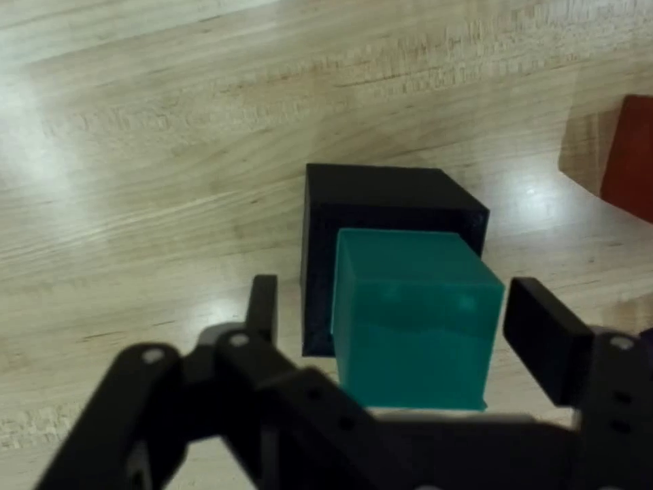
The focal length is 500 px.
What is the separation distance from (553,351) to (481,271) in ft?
0.09

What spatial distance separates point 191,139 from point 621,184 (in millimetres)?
203

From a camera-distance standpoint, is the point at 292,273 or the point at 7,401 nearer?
the point at 292,273

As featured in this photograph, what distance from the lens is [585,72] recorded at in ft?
0.77

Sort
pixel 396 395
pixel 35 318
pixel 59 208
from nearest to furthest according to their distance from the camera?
pixel 396 395, pixel 59 208, pixel 35 318

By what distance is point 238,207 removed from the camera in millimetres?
252

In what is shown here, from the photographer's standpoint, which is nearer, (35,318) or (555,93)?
(555,93)

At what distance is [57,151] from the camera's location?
0.24m

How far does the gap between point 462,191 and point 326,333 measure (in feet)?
0.26

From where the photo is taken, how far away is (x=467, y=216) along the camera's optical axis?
182 mm

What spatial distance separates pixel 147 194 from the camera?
24.7 cm

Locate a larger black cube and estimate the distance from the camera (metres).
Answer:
[385,187], 0.208 metres

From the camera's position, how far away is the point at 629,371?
10.7 centimetres

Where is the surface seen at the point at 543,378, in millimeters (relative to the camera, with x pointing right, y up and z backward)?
(60, -37, -142)

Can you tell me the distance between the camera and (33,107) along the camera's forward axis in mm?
230

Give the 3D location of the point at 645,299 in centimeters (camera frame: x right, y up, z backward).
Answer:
(17.3, -2.9, -27.9)

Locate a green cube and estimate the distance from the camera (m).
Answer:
(419, 340), 0.144 m

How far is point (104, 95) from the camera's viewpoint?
0.23 meters

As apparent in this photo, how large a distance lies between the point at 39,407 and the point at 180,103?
0.20 m
